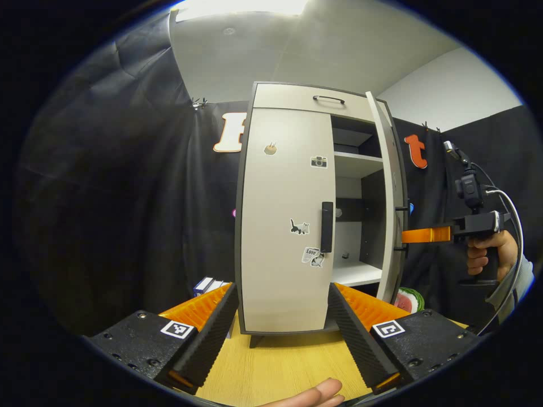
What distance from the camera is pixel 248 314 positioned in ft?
1.398

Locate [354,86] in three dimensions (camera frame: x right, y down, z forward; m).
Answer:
(1.213, -2.018, 1.966)

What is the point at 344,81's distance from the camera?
1902 mm

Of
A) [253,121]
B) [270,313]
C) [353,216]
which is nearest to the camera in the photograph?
[270,313]

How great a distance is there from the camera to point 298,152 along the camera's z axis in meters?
0.489

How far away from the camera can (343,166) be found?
639 mm

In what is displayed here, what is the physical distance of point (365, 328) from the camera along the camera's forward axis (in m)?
0.068

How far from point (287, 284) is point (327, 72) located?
2.747m

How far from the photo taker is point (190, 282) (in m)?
0.853

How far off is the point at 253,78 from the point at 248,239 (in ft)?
8.258

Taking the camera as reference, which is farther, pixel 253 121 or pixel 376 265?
pixel 376 265

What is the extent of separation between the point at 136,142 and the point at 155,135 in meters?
0.135

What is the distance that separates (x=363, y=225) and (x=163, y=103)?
1.134 m

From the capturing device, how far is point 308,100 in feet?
1.709

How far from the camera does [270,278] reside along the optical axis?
0.444m

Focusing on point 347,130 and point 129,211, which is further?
point 347,130

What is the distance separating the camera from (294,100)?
1.702ft

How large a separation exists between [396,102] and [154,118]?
261.8 centimetres

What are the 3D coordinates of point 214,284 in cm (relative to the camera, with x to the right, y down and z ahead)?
(-23.2, 36.2, 63.2)

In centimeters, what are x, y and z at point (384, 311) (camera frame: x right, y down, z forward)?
(7.2, 7.9, 7.9)

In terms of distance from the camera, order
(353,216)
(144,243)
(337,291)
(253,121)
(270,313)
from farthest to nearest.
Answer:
(353,216) > (144,243) > (253,121) > (270,313) > (337,291)

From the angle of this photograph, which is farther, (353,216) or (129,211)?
(353,216)

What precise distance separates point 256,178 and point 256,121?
0.212 metres
